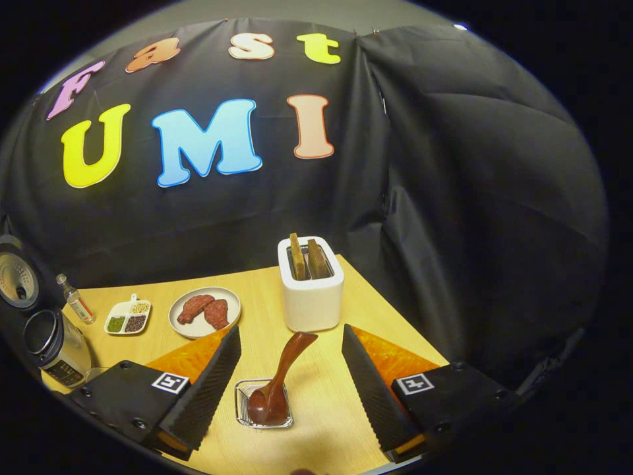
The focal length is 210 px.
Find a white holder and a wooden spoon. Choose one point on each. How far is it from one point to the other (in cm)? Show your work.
White holder: pixel (314, 294), depth ≈ 36.6 cm
Wooden spoon: pixel (267, 400), depth ≈ 19.7 cm
Offset in the image plane ≈ 14.2 cm
Depth offset = 36.6 − 19.7 = 16.9 cm
Total distance = √(offset in the image plane² + depth offset²) = √(14.2² + 16.9²) = 22.1 cm
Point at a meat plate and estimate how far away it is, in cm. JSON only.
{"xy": [200, 328], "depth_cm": 42.7}
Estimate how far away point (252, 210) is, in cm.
71.2
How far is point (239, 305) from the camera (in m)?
0.495
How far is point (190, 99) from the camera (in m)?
0.486
